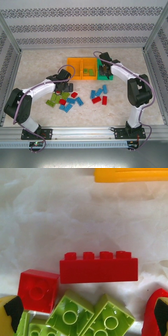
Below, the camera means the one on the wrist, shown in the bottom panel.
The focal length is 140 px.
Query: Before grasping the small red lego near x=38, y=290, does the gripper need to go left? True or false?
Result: true
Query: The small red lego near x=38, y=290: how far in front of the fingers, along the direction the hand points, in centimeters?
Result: about 2.5 cm
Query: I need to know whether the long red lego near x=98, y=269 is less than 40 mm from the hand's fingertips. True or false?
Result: true
